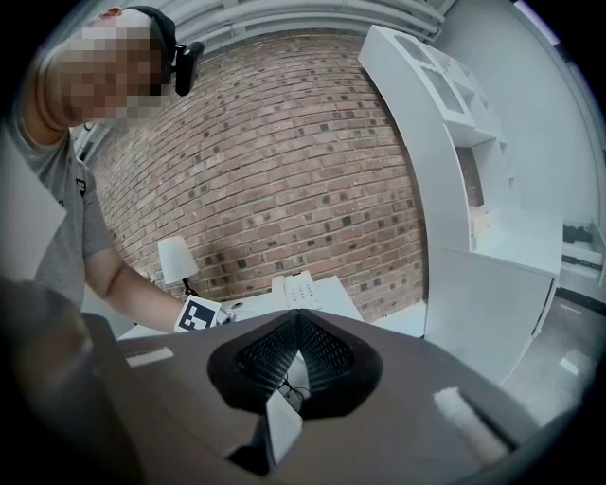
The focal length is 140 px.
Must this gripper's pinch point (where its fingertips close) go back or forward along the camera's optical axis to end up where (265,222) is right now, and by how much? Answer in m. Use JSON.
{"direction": "forward", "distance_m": 0.532}

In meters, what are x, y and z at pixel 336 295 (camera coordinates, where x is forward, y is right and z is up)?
(0.494, 0.123, -0.199)

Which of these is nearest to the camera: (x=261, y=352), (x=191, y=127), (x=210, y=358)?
(x=210, y=358)

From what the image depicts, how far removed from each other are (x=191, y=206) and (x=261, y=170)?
16.09 inches

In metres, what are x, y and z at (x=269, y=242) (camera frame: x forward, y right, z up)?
(0.652, -0.154, -0.011)

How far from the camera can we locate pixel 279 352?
7.6 cm

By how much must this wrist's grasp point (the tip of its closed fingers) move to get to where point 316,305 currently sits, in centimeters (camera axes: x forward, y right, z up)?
(32.4, 5.2, -15.4)

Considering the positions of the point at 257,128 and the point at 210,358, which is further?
the point at 257,128

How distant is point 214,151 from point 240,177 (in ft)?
0.718

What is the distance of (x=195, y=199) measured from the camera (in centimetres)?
61.0

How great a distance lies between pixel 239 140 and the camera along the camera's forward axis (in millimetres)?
578

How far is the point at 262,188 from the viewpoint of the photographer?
61.7cm

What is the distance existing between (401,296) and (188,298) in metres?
0.964

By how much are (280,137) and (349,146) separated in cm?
33.2

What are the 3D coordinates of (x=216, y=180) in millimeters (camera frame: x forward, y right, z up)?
(602, -418, 291)

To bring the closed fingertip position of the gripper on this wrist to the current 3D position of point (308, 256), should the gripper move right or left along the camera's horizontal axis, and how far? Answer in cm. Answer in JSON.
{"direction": "right", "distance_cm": 3.3}

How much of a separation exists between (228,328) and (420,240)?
3.064 ft

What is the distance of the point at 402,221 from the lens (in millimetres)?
656

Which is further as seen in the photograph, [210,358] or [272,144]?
[272,144]

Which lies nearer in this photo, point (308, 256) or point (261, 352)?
point (261, 352)

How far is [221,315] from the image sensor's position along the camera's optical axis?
0.752ft

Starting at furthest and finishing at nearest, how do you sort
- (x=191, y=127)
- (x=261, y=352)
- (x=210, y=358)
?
(x=191, y=127)
(x=261, y=352)
(x=210, y=358)

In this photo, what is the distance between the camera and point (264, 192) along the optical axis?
619mm

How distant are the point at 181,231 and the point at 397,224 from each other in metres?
1.136

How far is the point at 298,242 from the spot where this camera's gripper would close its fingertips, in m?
0.551

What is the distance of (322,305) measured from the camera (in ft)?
1.478

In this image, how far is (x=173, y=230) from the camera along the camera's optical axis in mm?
626
